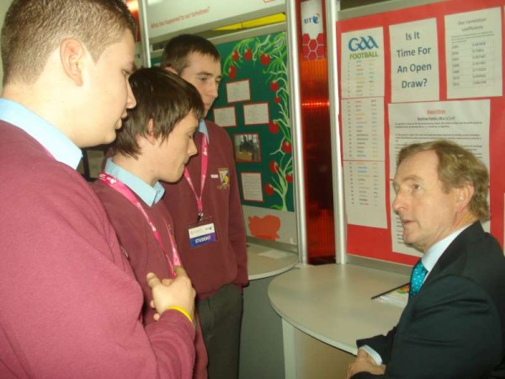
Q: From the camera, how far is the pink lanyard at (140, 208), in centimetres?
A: approx. 194.7 centimetres
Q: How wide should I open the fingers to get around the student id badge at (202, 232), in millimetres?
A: approx. 88 millimetres
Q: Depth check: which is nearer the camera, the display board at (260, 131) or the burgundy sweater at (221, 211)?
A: the burgundy sweater
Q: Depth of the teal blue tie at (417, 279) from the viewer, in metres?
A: approx. 2.115 metres
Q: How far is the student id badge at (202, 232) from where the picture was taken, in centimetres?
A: approx. 238.0 centimetres
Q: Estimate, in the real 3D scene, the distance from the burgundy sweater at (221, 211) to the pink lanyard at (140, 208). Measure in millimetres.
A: approx. 580 millimetres
